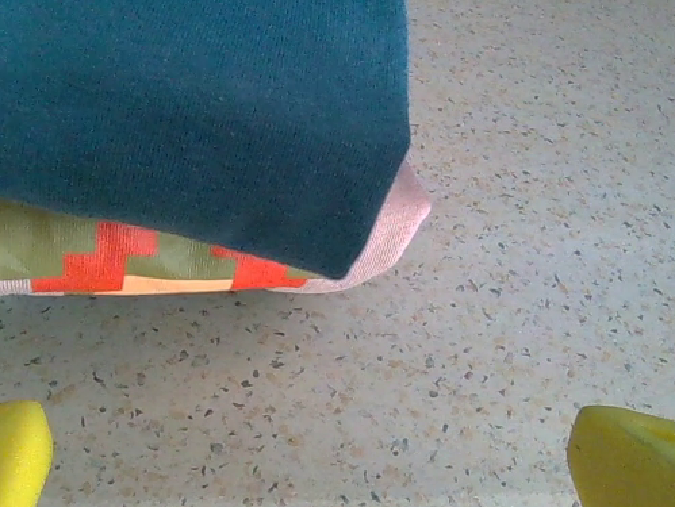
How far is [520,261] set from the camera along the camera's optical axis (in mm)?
227

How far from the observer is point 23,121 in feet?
0.270

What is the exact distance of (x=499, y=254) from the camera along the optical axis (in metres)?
0.226

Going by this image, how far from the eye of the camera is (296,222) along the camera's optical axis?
98 millimetres

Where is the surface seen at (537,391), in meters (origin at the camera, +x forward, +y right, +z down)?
(0.189, 0.069, 0.048)

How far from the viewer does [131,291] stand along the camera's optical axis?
130 mm

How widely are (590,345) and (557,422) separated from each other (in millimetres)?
39

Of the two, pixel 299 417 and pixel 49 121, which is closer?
pixel 49 121

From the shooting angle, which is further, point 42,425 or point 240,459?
point 240,459

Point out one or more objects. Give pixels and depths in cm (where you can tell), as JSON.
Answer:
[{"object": "pink shirt", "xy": [71, 261], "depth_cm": 11.5}, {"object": "slate-blue shirt", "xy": [138, 65]}]

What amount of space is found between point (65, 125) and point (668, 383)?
0.218m

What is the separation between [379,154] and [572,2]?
1.337 ft

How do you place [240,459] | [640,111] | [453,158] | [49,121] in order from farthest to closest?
[640,111]
[453,158]
[240,459]
[49,121]

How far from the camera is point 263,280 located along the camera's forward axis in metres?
0.140

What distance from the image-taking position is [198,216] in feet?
0.313

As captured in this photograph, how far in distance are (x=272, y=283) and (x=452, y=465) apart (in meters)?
0.081

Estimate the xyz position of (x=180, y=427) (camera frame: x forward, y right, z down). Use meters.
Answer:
(0.153, -0.046, 0.051)

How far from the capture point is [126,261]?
0.396ft
